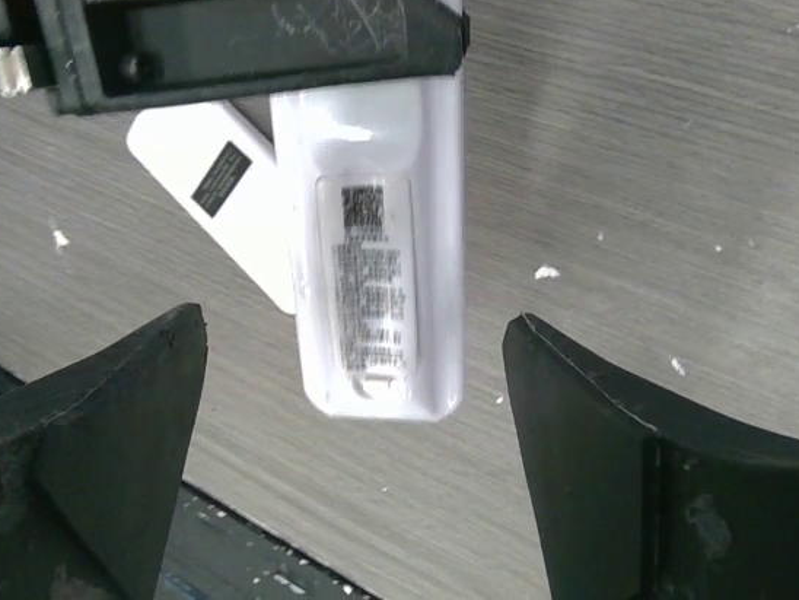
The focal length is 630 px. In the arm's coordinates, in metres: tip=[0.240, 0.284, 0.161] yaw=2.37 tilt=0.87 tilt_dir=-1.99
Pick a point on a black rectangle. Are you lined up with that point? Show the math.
Black rectangle: at (232, 162)
Where the gripper would land if it went straight down: (381, 310)
Gap right in the image ~ -0.120 m
Gap up in the image ~ 0.047 m
Image right, in the arm's axes = (cos(yaw), sin(yaw)) = (cos(2.37), sin(2.37)) = (-0.717, 0.697)
Image up, in the arm's axes = (-sin(yaw), cos(yaw)) = (-0.697, -0.717)
Move = gap right * image right + gap up * image up = -0.120 * (-0.717, 0.697) + 0.047 * (-0.697, -0.717) = (0.053, -0.117) m
New position = tip + move = (0.240, 0.284) + (0.053, -0.117) = (0.293, 0.167) m
Distance to move = sqrt(0.053**2 + (-0.117)**2) = 0.128 m
Lined up (within 0.02 m)? 0.128 >= 0.02, so no
